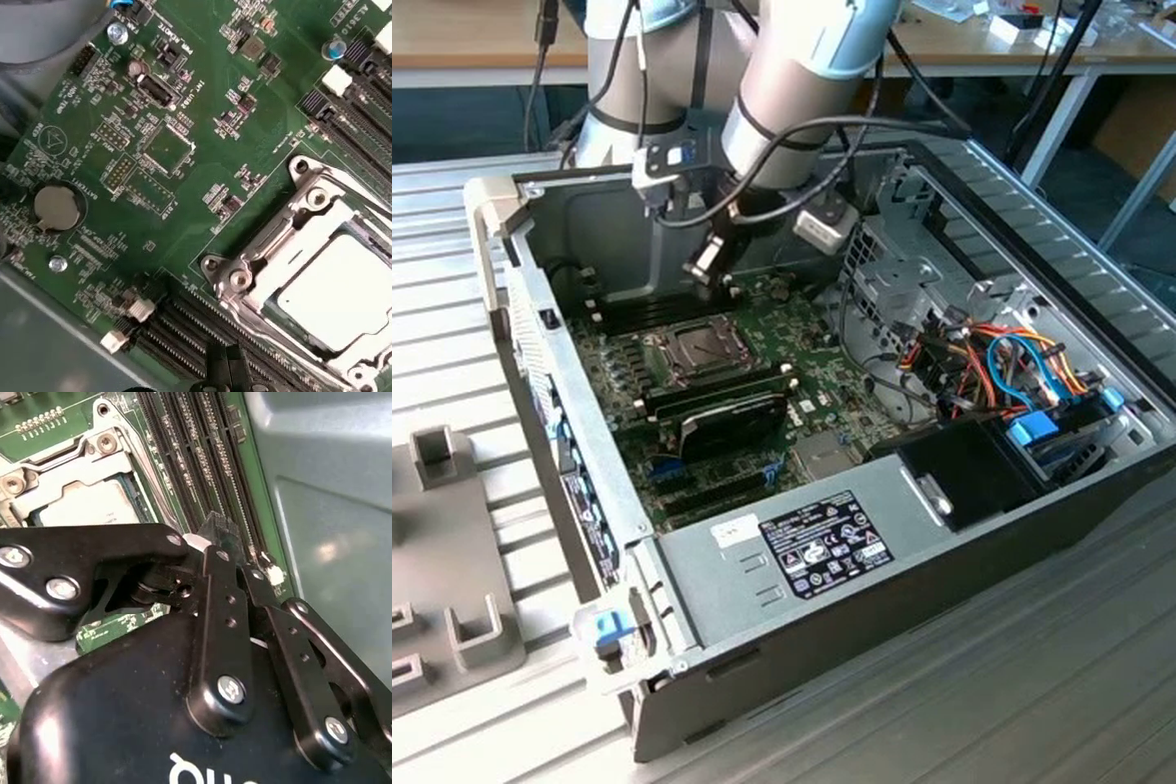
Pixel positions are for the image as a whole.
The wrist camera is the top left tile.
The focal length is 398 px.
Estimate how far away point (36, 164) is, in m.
0.173
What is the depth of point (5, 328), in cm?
18.9
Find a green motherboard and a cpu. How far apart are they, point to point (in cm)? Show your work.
Green motherboard: pixel (166, 96), depth ~ 14.7 cm
Cpu: pixel (340, 291), depth ~ 16.7 cm
Gap across the image ~ 10.5 cm
Depth gap = 16.7 - 14.7 = 2.0 cm
Total distance = sqrt(gap across the image**2 + depth gap**2) = sqrt(10.5**2 + 2.0**2) = 10.7 cm
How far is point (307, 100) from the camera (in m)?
0.138
